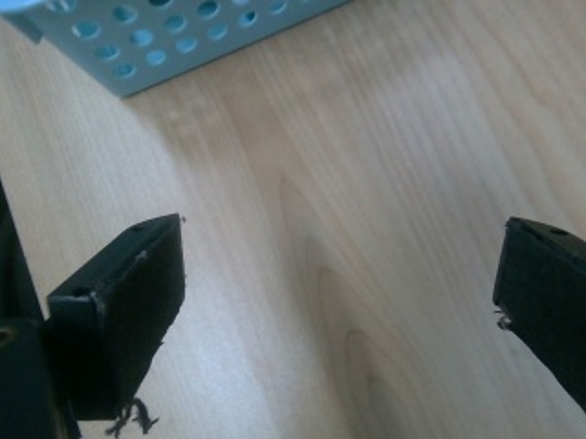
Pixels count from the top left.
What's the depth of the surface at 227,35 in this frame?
0.185 meters
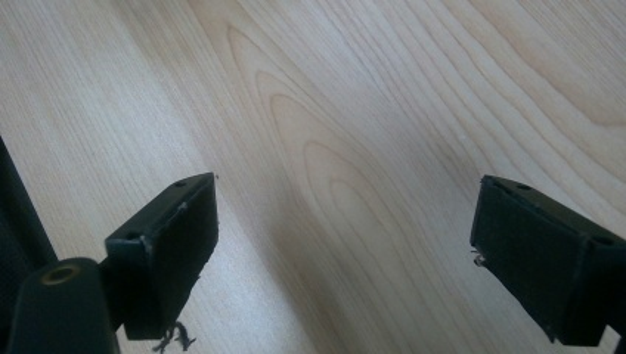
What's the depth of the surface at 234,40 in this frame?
0.165 meters
